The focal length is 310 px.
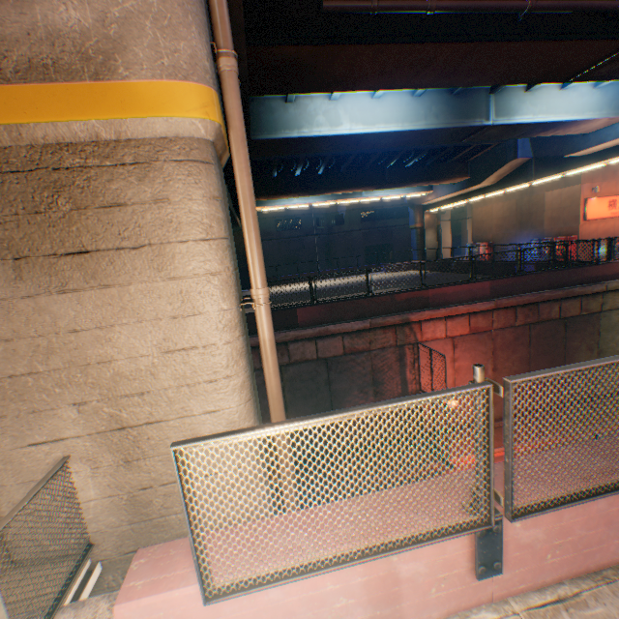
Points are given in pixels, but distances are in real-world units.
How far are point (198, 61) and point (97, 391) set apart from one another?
142 inches

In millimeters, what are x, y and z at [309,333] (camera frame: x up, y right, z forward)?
(-989, 20, 12914)

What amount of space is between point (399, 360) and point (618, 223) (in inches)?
963

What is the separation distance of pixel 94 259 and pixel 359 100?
12.9 meters

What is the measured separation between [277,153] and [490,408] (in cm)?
1423

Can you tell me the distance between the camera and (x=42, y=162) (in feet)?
9.73

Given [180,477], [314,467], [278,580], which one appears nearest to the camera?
[180,477]

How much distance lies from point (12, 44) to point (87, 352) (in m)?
2.88

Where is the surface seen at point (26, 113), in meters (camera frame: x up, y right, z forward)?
(1.80, -2.59, 2.84)

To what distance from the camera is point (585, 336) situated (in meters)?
15.5

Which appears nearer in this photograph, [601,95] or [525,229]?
[601,95]

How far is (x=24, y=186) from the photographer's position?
9.76 feet

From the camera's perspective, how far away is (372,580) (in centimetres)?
254

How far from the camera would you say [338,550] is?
2.25 m

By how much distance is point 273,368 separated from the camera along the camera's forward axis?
413 centimetres

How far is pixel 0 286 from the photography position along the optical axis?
3.07 meters

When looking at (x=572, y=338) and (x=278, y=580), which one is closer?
(x=278, y=580)

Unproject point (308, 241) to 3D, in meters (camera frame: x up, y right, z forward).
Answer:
(9.91, -0.21, 44.97)

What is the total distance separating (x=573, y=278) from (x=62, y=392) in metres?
19.6

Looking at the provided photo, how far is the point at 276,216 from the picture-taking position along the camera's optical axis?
43.7 metres

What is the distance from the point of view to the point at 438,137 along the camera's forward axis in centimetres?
1434

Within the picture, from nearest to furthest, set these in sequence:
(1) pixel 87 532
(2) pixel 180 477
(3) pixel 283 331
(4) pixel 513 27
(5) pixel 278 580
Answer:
(2) pixel 180 477 → (5) pixel 278 580 → (1) pixel 87 532 → (4) pixel 513 27 → (3) pixel 283 331

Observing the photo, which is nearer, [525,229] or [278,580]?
[278,580]
